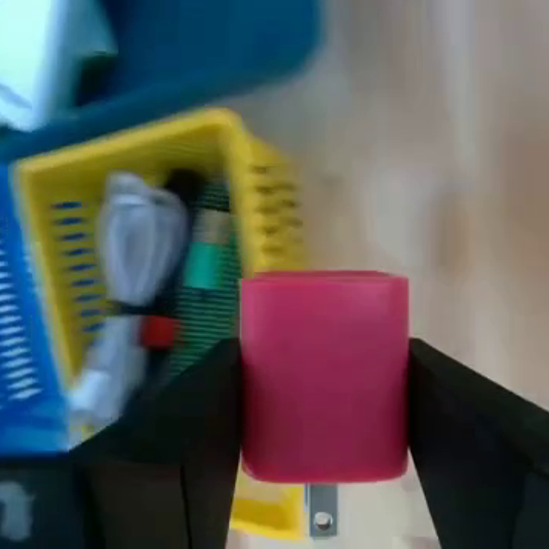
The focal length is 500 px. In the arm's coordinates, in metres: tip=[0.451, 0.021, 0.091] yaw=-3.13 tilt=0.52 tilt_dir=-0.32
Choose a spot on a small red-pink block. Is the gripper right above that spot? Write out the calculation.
Small red-pink block: pixel (323, 372)
Going straight down, the gripper lands at: (327, 363)
Error right in the image: about 0.007 m
Error up in the image: about 0.006 m
Image right, in the arm's axes = (cos(yaw), sin(yaw)) = (cos(-3.13), sin(-3.13)) = (-1.000, -0.012)
Image up, in the arm's axes = (-sin(yaw), cos(yaw)) = (0.012, -1.000)
Move = error right * image right + error up * image up = 0.007 * (-1.000, -0.012) + 0.006 * (0.012, -1.000) = (-0.007, -0.006) m
Target = tip + move = (0.451, 0.021) + (-0.007, -0.006) = (0.444, 0.015) m
Length of the move = sqrt((-0.007)^2 + (-0.006)^2) = 0.009 m
Lined up (within 0.02 m)? 0.009 < 0.02, so yes
